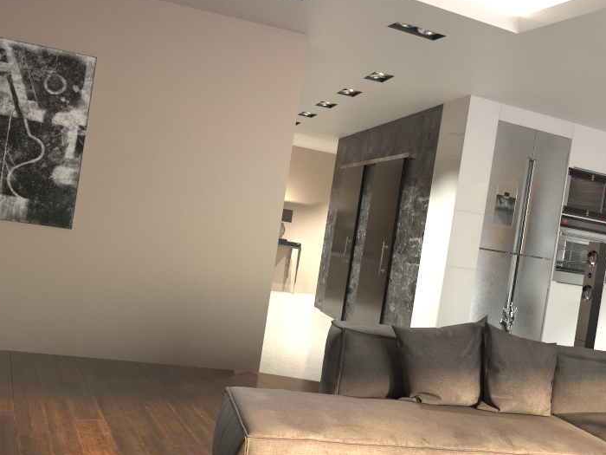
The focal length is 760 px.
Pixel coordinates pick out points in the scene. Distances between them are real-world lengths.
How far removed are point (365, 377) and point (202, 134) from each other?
8.98 feet

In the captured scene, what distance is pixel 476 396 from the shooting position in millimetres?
3252

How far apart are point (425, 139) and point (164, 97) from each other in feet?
10.1

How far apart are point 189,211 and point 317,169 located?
7962 mm

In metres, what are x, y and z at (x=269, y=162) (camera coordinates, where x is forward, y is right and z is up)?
(5.64, -0.23, 0.47)

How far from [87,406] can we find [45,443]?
70cm

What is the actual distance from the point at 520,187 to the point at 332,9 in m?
2.91

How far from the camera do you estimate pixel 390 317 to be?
7.88 metres

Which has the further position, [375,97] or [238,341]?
[375,97]

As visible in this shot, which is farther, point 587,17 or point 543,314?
point 543,314

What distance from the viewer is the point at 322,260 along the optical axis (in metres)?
11.2

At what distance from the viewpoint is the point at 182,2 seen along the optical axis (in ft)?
17.8

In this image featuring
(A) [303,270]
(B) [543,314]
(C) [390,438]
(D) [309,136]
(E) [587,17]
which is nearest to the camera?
(C) [390,438]

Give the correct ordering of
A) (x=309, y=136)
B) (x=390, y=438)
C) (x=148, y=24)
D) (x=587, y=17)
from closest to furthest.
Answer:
(x=390, y=438), (x=587, y=17), (x=148, y=24), (x=309, y=136)

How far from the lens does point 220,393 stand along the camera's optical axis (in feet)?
15.8

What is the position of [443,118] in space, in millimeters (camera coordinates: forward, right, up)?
(7253, 1352, 1051)

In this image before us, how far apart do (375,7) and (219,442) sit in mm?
2906

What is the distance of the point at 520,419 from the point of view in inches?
122

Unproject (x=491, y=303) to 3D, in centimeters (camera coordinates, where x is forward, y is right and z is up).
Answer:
(688, 174, -70)

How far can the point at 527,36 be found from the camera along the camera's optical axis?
4.71m

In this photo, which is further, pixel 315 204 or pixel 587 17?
pixel 315 204

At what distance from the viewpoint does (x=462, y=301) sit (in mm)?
6773

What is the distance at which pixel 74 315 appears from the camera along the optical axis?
5409 mm
